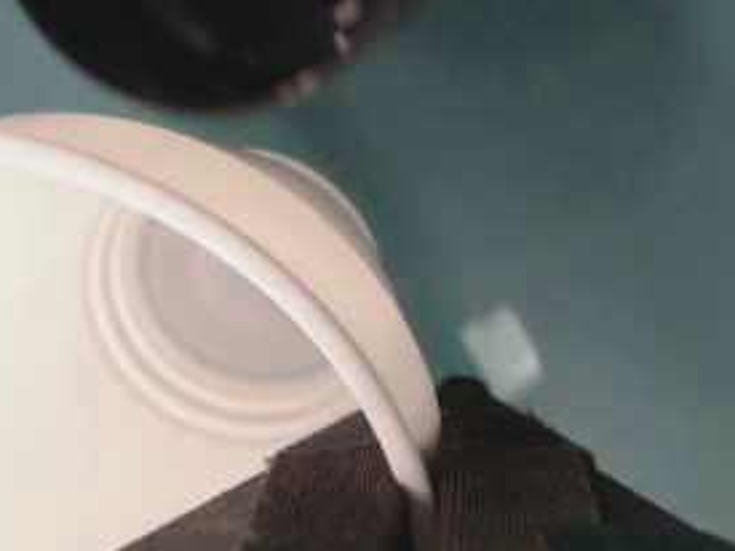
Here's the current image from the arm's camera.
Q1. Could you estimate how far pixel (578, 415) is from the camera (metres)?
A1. 0.359 metres

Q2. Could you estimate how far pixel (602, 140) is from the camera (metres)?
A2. 0.345 metres

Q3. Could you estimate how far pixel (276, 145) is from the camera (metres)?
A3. 0.359 metres

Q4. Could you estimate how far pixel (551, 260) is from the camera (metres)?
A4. 0.353 metres

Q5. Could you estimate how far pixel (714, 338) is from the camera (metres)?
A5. 0.350 metres

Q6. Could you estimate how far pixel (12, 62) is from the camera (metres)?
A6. 0.367 metres

